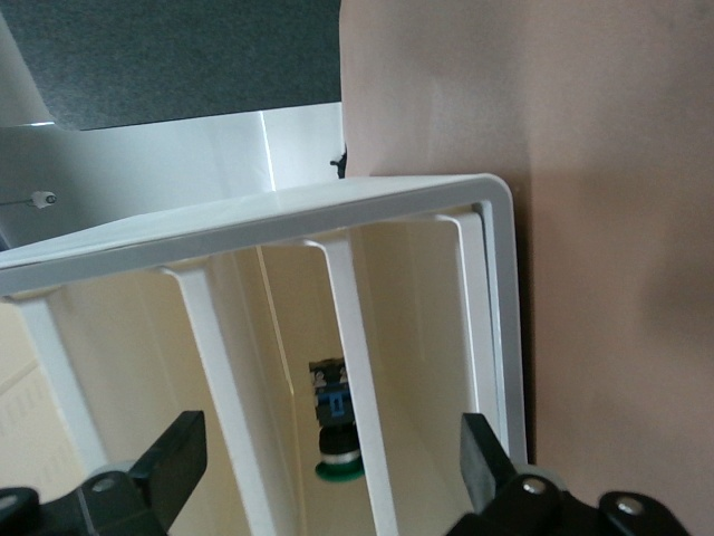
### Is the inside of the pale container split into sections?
Yes, by white dividers.

### Could you work out the distance between the spot at (161,513) and the green-capped button near (335,429)? In cm, please. Answer in JSON.
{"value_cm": 18.4}

### Guess how far the spot at (161,513) is from the lens. In cm, please. Answer in JSON.
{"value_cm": 11.9}

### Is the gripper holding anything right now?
No, its two black fingers are apart with nothing held between them.

### How far is the spot at (485,486) from me, looking through this camera? In cm, please. Answer in JSON.
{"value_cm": 12.0}

### Does the gap between the lens and the spot at (404,58) exceed 17 centimeters? Answer in JSON.
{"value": true}

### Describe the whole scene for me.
A pale plastic bin with white dividers sits beside a plain brownish surface, and a part with a green cap and a black and blue body lies in one of its compartments. Two black gripper fingers reach in from the bottom of the view. A dark grey panel and a light grey, shiny surface are visible at the upper left.

